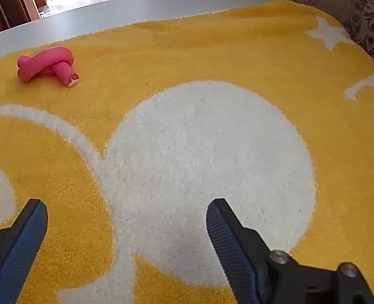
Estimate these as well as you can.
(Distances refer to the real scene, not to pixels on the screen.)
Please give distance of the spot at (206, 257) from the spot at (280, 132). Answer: 0.10 meters
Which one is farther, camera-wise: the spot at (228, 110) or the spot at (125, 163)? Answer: the spot at (228, 110)
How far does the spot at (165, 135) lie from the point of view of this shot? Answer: 0.18 meters
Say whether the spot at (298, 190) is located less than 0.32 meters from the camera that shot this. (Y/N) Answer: Y
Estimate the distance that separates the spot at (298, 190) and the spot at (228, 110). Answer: 0.08 meters
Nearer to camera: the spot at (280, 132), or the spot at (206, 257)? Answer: the spot at (206, 257)
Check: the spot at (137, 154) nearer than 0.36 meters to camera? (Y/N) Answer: Y
